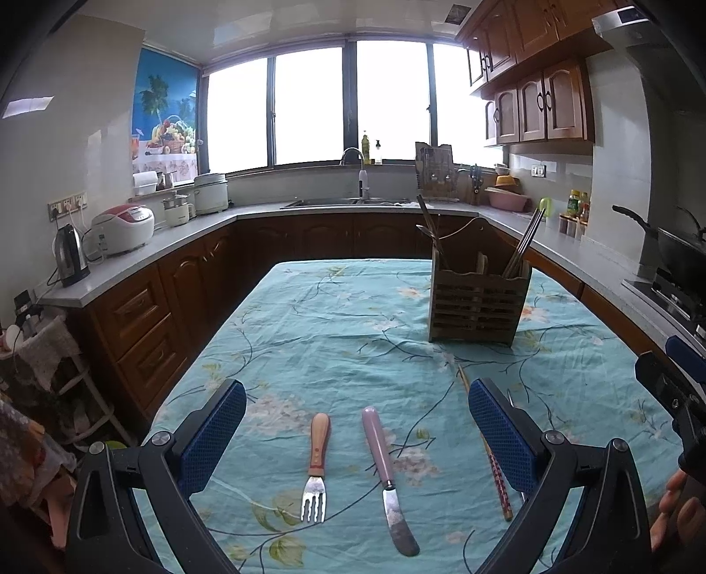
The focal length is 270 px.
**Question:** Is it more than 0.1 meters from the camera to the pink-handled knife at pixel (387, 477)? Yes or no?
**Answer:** yes

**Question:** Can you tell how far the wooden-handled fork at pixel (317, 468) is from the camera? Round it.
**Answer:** 0.2 meters

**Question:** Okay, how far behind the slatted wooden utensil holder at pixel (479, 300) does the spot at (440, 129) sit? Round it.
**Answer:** 1.4 meters

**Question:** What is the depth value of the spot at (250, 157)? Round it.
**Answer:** 2.0 meters

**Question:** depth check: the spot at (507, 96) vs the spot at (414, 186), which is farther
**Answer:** the spot at (414, 186)

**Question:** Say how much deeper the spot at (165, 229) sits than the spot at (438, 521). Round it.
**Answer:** 1.1 meters

